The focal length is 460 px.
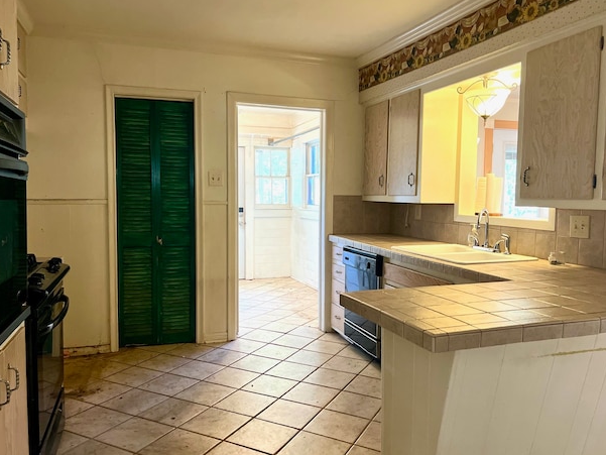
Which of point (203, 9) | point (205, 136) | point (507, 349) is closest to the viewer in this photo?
point (507, 349)

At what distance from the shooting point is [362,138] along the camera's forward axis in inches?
163

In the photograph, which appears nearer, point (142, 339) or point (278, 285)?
point (142, 339)

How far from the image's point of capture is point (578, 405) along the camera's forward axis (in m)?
1.52

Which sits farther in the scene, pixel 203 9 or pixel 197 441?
pixel 203 9

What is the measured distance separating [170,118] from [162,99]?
0.51ft

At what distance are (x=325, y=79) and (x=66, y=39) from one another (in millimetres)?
2023

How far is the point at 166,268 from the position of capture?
372 centimetres

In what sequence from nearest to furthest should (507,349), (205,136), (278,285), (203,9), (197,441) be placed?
(507,349) → (197,441) → (203,9) → (205,136) → (278,285)

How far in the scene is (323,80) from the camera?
399 centimetres

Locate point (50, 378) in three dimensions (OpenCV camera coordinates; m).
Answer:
(-1.11, 0.66, 2.02)

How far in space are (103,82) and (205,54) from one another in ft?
2.61

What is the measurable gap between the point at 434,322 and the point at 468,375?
0.21 meters

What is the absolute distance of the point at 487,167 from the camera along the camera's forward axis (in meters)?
3.57

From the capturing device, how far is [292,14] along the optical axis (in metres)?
3.04

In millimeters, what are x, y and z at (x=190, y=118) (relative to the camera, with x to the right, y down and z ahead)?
(-903, -870, 3682)

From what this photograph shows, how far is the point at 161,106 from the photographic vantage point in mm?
3612

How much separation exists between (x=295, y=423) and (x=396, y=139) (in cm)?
224

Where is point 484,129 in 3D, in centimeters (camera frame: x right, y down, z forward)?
(140, -75, 354)

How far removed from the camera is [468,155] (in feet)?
11.4

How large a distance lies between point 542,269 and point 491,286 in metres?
0.64

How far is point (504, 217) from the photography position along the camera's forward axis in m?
3.05

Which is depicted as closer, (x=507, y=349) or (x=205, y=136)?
(x=507, y=349)
